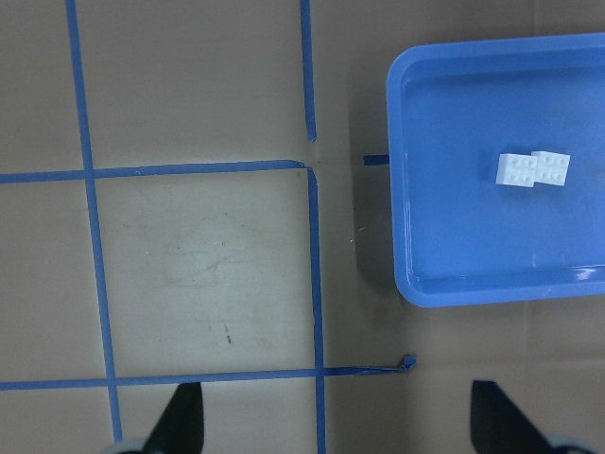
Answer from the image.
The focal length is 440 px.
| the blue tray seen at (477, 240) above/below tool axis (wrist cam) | Up: 0.7cm |
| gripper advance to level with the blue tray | 33.2cm |
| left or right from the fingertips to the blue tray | Right |
